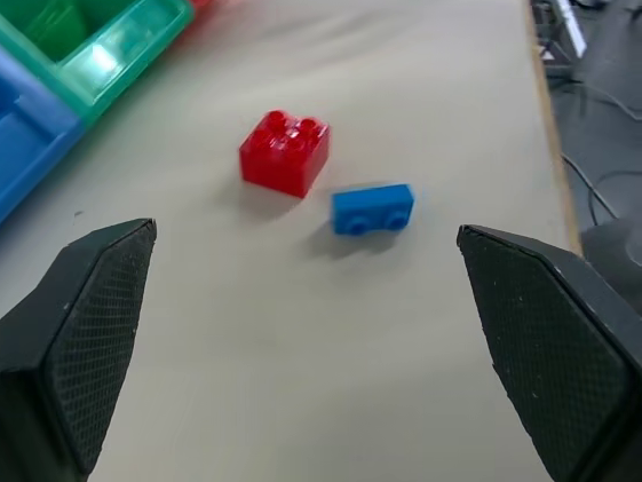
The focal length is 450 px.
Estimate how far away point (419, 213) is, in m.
0.19
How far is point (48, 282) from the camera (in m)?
0.07
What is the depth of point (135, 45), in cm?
23.8
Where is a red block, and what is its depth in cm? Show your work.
Pixel: (284, 152)
Opposite edges: (246, 139), (324, 163)
Size in the image = √((324 − 246)² + (163 − 139)²) = 82 px
Actual size ≈ 3.8 cm
Distance = focal length × actual size ÷ size in the image = 450 × 3.8 ÷ 82 = 20.9 cm
